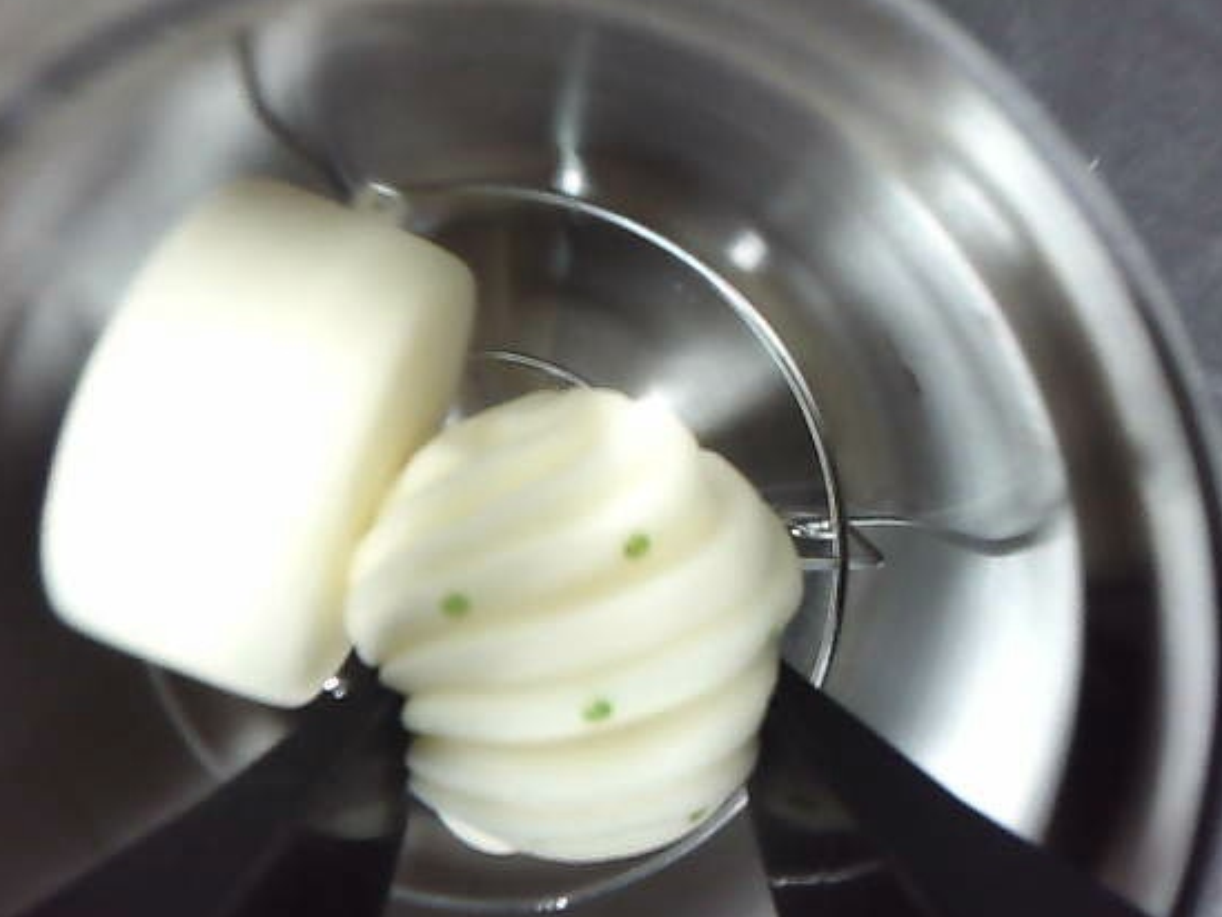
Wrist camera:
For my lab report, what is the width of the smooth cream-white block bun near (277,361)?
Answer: 3.5 centimeters
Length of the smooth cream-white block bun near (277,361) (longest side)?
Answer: 6.2 centimeters
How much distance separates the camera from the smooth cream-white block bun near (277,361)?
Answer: 11.2 centimeters
